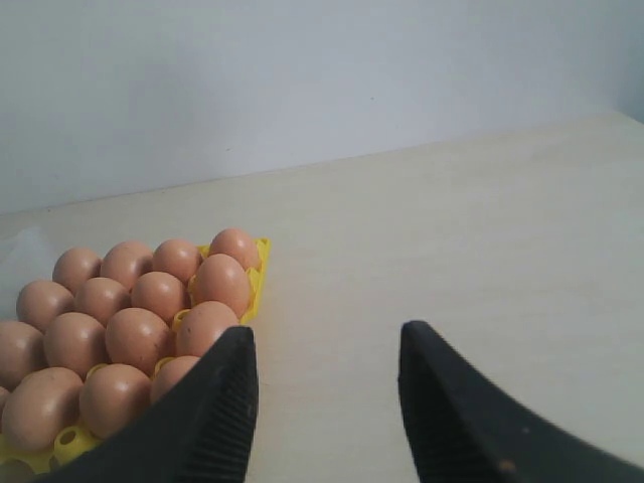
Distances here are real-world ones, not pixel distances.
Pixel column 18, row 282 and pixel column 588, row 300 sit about 49.1 cm from each other.
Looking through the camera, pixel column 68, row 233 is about 63.9 cm away.
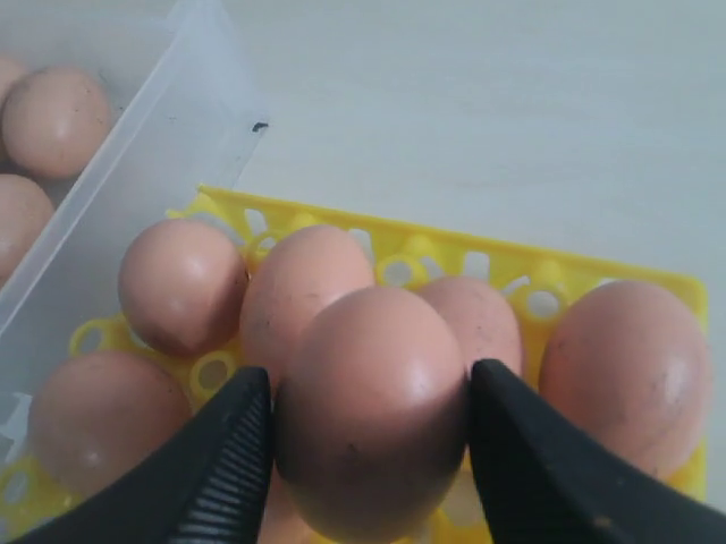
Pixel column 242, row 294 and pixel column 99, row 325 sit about 5.5 cm from each other.
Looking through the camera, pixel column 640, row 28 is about 28.3 cm away.
